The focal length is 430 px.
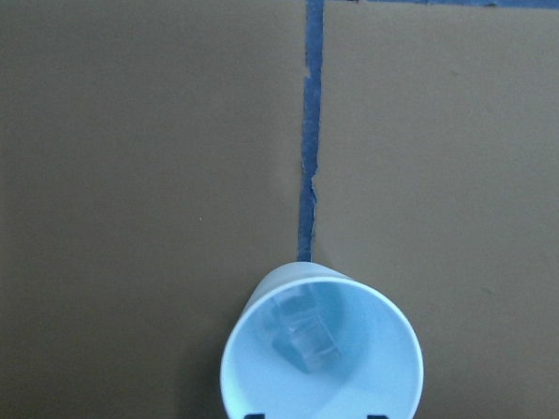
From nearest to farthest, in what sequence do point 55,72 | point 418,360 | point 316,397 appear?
point 418,360 < point 316,397 < point 55,72

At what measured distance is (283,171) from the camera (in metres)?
0.24

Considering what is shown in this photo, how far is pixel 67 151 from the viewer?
0.767 feet

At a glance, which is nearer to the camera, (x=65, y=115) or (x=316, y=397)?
(x=316, y=397)

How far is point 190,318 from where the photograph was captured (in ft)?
0.80

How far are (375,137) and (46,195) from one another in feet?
0.60

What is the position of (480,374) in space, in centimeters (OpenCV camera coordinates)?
(11.7, 9.6, 25.2)

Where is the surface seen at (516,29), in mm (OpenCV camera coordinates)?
(131, -100, 238)

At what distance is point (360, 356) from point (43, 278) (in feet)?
0.57

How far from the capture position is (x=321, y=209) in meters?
0.24

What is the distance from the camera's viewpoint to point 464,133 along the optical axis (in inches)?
9.50

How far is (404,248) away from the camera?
0.24 m

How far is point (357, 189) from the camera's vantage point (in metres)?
0.24

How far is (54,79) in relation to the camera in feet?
0.76

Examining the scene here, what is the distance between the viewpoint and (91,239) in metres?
0.24

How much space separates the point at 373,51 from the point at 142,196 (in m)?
0.15

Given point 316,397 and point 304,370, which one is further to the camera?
point 304,370

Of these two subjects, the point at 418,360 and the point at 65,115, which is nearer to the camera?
the point at 418,360

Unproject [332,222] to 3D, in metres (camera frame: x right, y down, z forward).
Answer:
(0.030, 0.007, 0.242)

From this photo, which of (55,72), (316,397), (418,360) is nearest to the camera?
(418,360)

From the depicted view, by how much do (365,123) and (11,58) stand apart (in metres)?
0.19

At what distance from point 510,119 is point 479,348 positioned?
13.2 centimetres

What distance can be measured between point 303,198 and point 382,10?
0.364 feet
